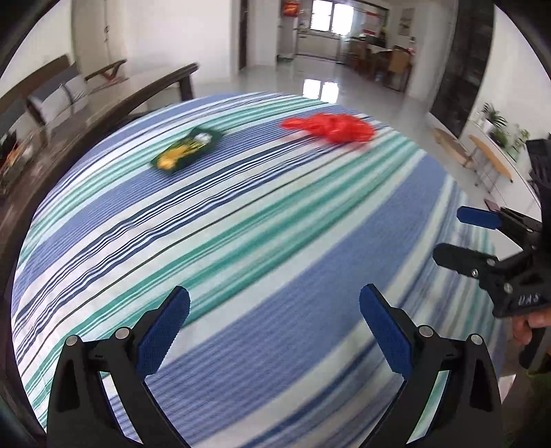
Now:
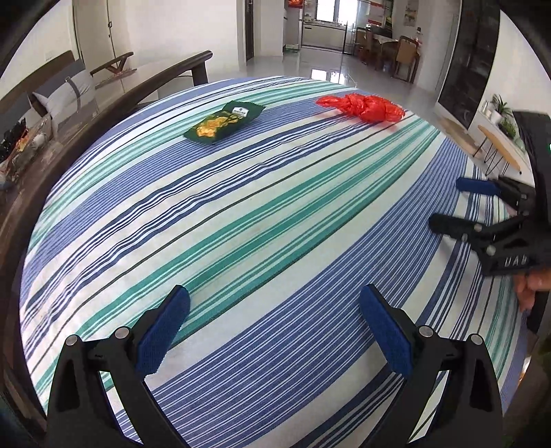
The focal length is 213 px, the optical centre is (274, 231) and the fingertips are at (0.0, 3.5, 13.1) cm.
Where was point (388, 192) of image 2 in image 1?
[348, 216]
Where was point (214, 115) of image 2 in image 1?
[178, 143]
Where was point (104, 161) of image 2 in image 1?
[82, 186]
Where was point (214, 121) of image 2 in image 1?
[175, 151]
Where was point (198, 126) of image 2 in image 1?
[161, 156]
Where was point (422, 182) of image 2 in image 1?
[392, 201]
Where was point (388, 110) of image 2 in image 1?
[357, 130]
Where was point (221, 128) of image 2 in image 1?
[182, 158]
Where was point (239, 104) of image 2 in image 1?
[203, 130]
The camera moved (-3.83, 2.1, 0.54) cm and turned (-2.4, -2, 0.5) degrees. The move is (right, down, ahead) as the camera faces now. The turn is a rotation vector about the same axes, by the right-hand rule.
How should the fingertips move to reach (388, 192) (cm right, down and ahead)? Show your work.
In image 1: (348, 216)
Lens distortion: too large to triangulate
Estimated depth ≈ 16.5 cm
Right of the camera ≈ 10.0 cm
Down from the camera ≈ -3.4 cm
Offset = (right, down, depth) − fingertips = (10.0, -3.4, 16.5) − (0.0, 3.5, 13.1) = (10.0, -6.9, 3.4) cm
Between the fingers? no
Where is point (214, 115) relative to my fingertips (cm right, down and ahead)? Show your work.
In image 1: (178, 143)
Lens distortion: too large to triangulate
Estimated depth ≈ 20.8 cm
Right of the camera ≈ -6.8 cm
Down from the camera ≈ -13.1 cm
Offset = (right, down, depth) − fingertips = (-6.8, -13.1, 20.8) − (0.0, 3.5, 13.1) = (-6.8, -16.6, 7.7) cm
Between the fingers? no
